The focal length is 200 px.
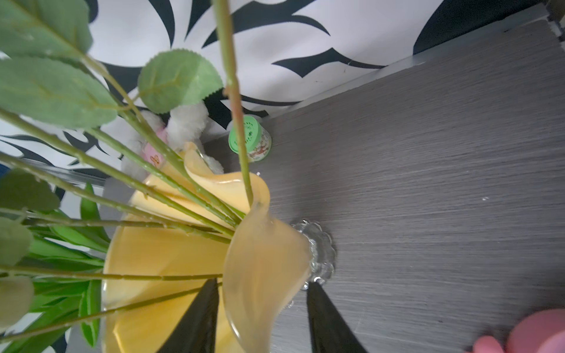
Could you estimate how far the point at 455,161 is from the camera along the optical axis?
237mm

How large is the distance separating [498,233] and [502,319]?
74mm

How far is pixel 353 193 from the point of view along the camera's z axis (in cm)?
28.9

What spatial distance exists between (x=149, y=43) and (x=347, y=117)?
1.048 ft

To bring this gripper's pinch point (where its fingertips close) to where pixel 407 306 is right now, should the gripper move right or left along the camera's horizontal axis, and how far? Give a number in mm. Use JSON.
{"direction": "right", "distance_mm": 154}

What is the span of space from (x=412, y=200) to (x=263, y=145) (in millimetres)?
239

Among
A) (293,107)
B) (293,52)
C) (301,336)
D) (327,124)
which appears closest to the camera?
(301,336)

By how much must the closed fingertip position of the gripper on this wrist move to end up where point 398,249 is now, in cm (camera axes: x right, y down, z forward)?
(15.6, 3.2, 14.7)

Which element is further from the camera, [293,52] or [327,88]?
[327,88]

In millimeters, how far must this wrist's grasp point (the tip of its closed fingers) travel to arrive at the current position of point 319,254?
212

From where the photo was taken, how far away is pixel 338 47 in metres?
0.289

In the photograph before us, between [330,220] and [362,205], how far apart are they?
49mm

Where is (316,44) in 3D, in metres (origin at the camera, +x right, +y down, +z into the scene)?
(0.065, -0.181, 0.286)

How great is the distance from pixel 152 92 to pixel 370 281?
11.40 inches

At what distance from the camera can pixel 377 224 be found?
262 mm

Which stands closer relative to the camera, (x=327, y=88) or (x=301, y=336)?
(x=301, y=336)

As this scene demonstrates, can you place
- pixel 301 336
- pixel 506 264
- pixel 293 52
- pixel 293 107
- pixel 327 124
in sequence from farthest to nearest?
pixel 293 107 > pixel 327 124 > pixel 293 52 > pixel 301 336 > pixel 506 264

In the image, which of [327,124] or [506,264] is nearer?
[506,264]

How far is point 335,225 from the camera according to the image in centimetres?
28.9

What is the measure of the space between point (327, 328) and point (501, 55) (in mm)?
366

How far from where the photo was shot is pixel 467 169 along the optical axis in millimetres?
229

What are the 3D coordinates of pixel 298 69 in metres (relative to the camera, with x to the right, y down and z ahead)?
(0.044, -0.167, 0.326)

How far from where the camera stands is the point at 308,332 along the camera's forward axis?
0.894ft

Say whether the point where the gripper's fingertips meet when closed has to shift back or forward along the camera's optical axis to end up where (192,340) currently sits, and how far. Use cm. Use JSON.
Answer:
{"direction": "back", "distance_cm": 3.2}

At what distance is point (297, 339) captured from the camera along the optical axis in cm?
27.8

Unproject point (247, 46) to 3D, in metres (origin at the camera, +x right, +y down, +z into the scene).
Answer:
(-0.036, -0.181, 0.291)

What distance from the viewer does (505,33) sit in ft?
0.800
